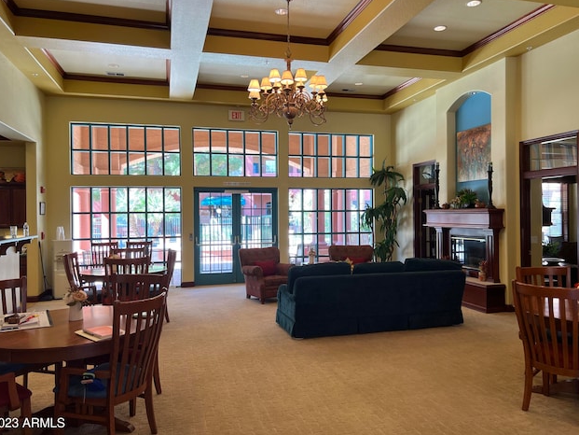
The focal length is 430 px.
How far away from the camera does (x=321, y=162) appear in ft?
33.6

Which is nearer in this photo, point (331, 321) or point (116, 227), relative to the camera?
point (331, 321)

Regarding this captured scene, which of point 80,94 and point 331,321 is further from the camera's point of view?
point 80,94

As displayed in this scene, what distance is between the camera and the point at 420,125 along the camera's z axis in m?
9.35

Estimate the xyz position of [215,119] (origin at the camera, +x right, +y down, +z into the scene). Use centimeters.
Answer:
(-161, -215, 934)

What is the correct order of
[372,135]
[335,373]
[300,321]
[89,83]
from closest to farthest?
[335,373] → [300,321] → [89,83] → [372,135]

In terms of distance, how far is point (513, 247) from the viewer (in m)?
6.83

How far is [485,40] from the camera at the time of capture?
6.76m

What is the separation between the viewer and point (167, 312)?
660 cm

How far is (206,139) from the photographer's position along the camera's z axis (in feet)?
31.0

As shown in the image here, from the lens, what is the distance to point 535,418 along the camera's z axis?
130 inches

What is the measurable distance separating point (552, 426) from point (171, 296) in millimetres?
6541

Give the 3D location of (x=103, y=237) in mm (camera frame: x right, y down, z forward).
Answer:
(-3907, 420, 8923)

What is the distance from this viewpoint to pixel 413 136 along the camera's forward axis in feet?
31.6

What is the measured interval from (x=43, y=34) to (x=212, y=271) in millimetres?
5493

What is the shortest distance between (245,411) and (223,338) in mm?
2054

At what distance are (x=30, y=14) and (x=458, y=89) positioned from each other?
6889 mm

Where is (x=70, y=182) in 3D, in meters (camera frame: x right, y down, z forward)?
(-4.45, -0.71, 8.65)

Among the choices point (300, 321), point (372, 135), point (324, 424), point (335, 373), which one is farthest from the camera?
point (372, 135)

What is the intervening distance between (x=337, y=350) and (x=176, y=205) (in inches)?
220

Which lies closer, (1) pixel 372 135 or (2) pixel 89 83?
(2) pixel 89 83

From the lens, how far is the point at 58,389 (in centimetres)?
278

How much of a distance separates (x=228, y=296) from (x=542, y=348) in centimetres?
574
